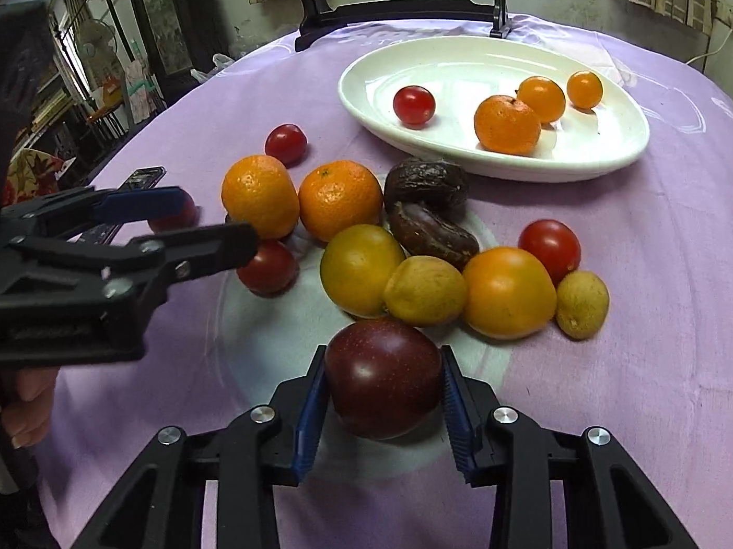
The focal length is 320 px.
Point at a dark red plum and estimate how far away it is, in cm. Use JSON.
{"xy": [384, 377], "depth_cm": 9.1}
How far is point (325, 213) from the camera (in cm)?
15.2
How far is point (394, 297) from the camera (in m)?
0.11
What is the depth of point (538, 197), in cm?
17.2
